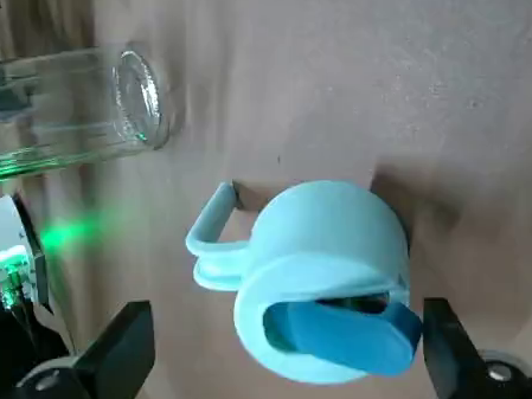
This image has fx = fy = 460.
TCP to the light-blue lid at (322, 264), side/vertical/depth components? Roughly is fine.
Answer:
Right: 10 millimeters, up: 19 millimeters, back: 12 millimeters
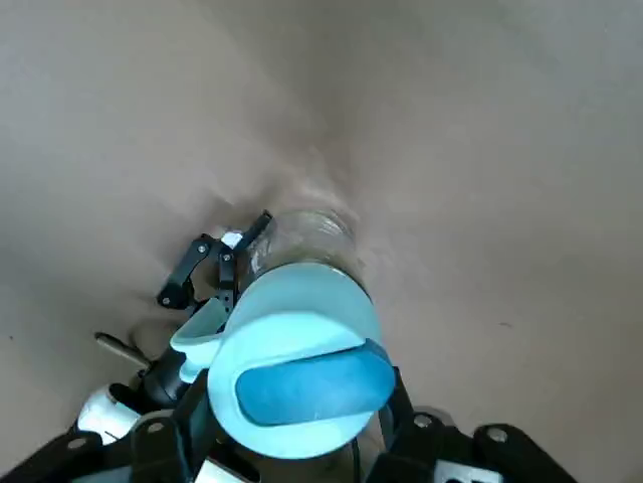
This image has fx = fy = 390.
TCP to the light-blue lid at (302, 337), side/vertical/depth components? Roughly is fine.
Answer:
Right: 3 millimeters, up: 30 millimeters, back: 33 millimeters
